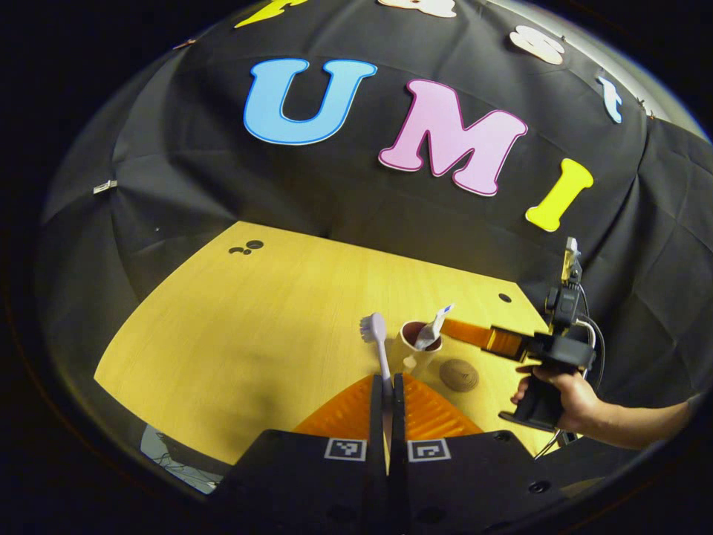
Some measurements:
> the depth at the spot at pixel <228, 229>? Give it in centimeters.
Approx. 72.4 cm.
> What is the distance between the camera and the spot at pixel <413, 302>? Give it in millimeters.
Approx. 602 mm.
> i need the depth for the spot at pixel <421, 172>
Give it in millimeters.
Approx. 574 mm.
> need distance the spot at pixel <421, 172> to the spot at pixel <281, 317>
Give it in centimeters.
Approx. 53.2 cm.
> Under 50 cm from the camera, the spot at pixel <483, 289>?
No.
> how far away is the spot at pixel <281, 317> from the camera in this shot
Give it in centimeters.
Approx. 47.1 cm.
